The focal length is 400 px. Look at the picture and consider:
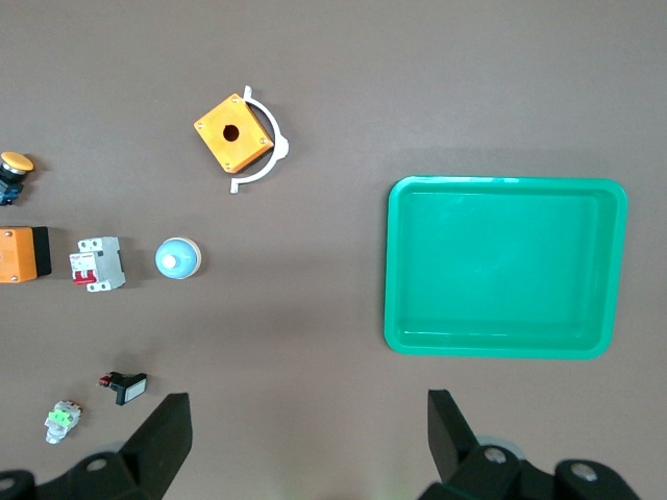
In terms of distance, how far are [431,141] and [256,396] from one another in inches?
18.94

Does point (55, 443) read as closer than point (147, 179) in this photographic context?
No

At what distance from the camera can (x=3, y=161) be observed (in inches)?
23.12

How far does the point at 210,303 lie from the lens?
0.63 meters

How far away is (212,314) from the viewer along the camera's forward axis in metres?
0.63

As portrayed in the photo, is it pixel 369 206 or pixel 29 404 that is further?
pixel 29 404

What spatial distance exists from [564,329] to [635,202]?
0.21m

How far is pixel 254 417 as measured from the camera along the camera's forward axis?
2.158 ft

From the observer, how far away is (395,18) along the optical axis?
55.7 centimetres

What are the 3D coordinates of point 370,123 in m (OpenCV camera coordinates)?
(0.050, -0.185, 0.580)

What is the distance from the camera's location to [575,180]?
55.7cm

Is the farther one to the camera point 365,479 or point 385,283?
point 365,479

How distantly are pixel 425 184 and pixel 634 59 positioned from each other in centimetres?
33.3

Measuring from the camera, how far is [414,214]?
59.6 centimetres

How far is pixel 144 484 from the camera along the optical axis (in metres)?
0.11

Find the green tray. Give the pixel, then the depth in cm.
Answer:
(397, 260), 58.1 cm

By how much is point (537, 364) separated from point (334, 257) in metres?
0.36

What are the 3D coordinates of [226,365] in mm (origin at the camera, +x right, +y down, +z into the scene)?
(-175, 182, 646)
